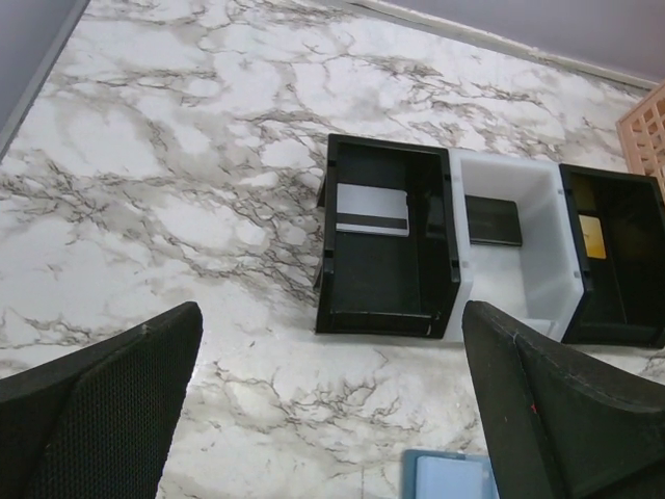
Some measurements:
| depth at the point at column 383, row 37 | 596 millimeters |
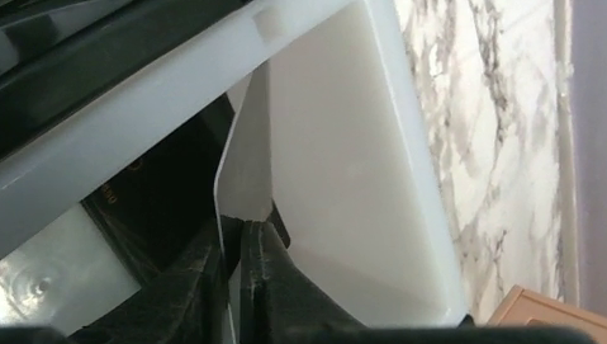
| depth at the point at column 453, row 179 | 309 millimeters |
